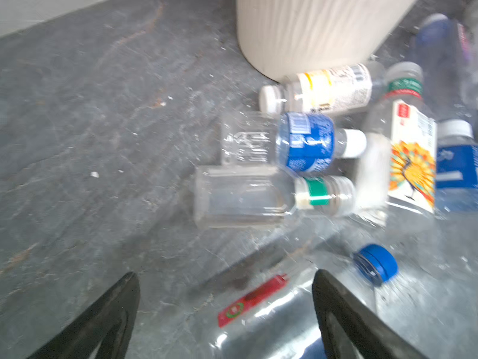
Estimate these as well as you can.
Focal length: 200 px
**Question:** Measure the width of the peacock label located at 413,138 from the image. Report lengths in mm.
**Answer:** 42 mm

**Question:** What length does the blue-labelled bottle located at 295,140 have (mm)?
**Answer:** 159 mm

**Question:** What's the distance to the peacock label located at 413,138 from the camera position (mm)?
**Answer:** 199 mm

